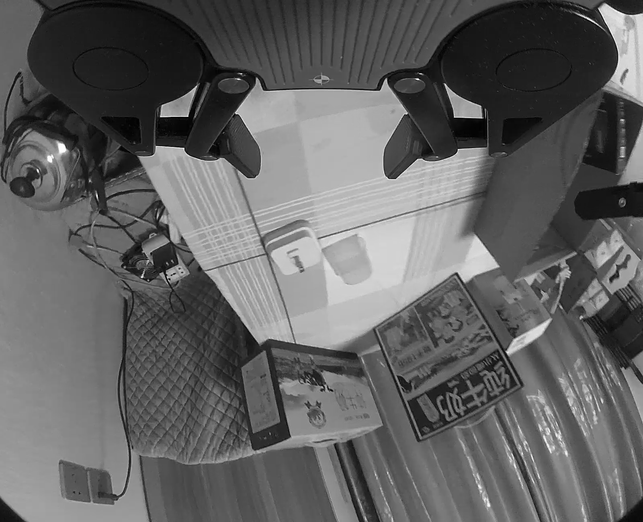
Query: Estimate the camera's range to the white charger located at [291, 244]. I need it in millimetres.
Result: Looks like 367 mm.
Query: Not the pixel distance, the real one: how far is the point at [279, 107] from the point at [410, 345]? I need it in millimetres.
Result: approx 511 mm
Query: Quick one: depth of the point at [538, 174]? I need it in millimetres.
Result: The depth is 314 mm.
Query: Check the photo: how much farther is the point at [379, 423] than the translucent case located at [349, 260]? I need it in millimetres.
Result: It's 142 mm deeper.
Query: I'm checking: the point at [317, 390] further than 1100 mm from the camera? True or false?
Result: false
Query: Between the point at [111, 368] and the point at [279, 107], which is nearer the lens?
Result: The point at [279, 107], it seems.
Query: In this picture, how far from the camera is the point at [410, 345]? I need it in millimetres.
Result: It's roughly 577 mm from the lens.
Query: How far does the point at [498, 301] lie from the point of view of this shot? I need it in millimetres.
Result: Roughly 570 mm from the viewpoint.
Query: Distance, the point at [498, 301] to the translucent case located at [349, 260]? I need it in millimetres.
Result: Roughly 378 mm in a straight line.
